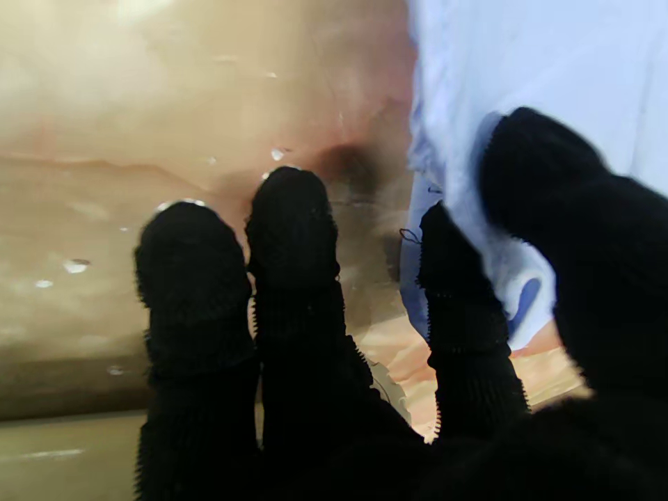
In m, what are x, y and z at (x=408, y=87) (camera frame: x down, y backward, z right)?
(-0.042, -0.097, 0.019)

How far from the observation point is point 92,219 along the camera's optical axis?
102 mm

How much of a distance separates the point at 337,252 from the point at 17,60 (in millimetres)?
89

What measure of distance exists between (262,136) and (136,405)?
12.6cm

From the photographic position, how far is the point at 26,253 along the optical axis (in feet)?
0.34

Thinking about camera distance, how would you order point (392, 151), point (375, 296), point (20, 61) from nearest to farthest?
1. point (20, 61)
2. point (392, 151)
3. point (375, 296)

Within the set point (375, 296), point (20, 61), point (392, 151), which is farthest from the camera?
point (375, 296)

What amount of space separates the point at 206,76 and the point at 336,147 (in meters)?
0.04

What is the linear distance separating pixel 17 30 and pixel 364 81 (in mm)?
67

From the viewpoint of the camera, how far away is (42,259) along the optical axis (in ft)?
0.35

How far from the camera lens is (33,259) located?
106mm

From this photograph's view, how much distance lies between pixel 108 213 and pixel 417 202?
8.7cm

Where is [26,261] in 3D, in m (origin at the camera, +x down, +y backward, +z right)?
(0.003, -0.106, -0.078)

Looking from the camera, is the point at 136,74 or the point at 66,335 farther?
the point at 66,335

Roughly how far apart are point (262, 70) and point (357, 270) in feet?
0.25

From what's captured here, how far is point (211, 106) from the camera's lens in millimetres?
90

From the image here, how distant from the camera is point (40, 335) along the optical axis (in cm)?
12.4

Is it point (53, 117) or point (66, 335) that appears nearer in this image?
point (53, 117)

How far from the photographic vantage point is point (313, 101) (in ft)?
0.31

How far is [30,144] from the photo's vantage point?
0.09 metres

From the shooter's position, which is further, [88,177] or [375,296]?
[375,296]

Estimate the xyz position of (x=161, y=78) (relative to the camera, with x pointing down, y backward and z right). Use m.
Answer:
(-0.036, -0.083, -0.035)

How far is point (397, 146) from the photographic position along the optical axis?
10.8cm
